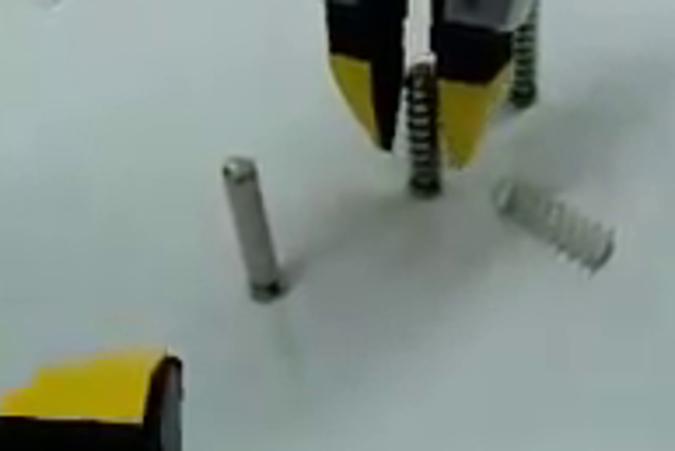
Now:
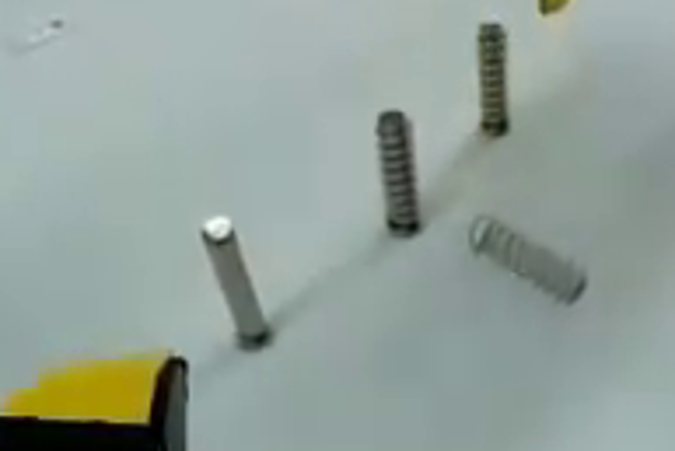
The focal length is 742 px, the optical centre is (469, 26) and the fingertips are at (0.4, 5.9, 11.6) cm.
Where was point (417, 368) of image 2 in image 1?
[436, 329]
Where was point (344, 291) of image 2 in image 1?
[363, 247]
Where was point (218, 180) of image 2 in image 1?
[235, 133]
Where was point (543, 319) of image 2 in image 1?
[567, 284]
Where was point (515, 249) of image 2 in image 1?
[540, 214]
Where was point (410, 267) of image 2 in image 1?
[432, 226]
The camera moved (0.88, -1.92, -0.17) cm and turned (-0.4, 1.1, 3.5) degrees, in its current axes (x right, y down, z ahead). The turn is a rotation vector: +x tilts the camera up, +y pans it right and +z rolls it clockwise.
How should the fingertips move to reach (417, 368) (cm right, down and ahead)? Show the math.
In image 1: (436, 329)
Lens distortion: too large to triangulate
Depth by eye ~ 24.8 cm
Right of the camera ~ -1.9 cm
Down from the camera ~ 12.4 cm
From the fingertips = (right, down, depth) - fingertips = (-1.9, 12.4, 24.8) - (0.4, 5.9, 11.6) = (-2.3, 6.5, 13.2) cm
Between the fingers? no
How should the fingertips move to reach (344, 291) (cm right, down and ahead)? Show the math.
In image 1: (363, 247)
Lens distortion: too large to triangulate
Depth by eye ~ 28.4 cm
Right of the camera ~ -5.1 cm
Down from the camera ~ 10.8 cm
From the fingertips = (right, down, depth) - fingertips = (-5.1, 10.8, 28.4) - (0.4, 5.9, 11.6) = (-5.5, 4.9, 16.8) cm
Between the fingers? no
